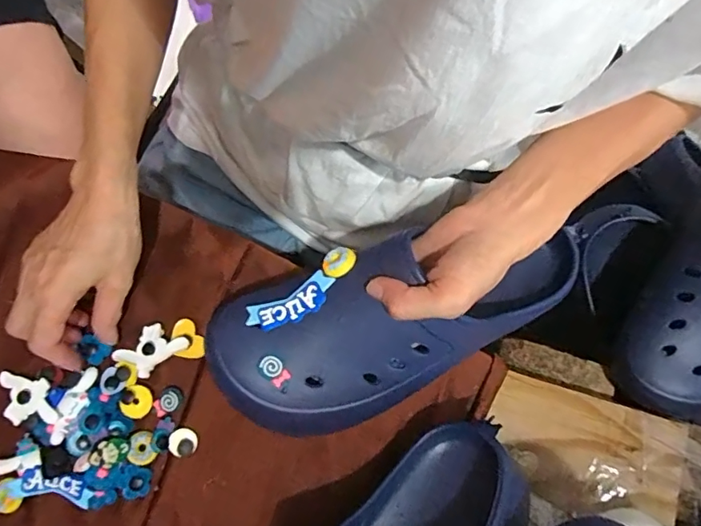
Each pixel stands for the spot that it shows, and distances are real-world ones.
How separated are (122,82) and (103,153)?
0.178ft

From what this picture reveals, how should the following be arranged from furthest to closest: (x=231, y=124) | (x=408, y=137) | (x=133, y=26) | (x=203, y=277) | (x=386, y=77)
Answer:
(x=231, y=124), (x=203, y=277), (x=133, y=26), (x=408, y=137), (x=386, y=77)

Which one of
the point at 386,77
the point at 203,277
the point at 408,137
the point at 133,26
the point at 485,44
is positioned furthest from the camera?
the point at 203,277

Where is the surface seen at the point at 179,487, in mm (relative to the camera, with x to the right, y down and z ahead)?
(-131, 172, 378)

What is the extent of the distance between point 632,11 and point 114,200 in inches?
12.33

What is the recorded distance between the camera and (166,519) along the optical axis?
0.373m

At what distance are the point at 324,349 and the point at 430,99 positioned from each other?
6.72 inches

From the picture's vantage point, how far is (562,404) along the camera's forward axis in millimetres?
407

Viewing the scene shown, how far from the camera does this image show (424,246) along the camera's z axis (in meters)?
0.344

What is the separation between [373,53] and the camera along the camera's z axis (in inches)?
10.11

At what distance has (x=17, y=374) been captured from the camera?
38.4 cm

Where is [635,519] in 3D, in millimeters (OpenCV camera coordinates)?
(203, 184, 371)

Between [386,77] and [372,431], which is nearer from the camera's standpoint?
[386,77]

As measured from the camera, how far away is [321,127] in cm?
33.4

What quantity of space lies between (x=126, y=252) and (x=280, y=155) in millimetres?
165

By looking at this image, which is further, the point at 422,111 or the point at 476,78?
the point at 422,111

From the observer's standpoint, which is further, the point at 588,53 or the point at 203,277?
the point at 203,277

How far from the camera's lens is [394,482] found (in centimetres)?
35.5

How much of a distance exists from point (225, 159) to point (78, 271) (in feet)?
0.717

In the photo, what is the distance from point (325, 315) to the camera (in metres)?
0.334

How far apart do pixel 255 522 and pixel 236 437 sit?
64 millimetres

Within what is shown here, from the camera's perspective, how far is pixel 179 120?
550mm

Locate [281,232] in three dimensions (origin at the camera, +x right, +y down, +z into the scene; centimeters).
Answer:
(-7.7, -3.4, 55.0)
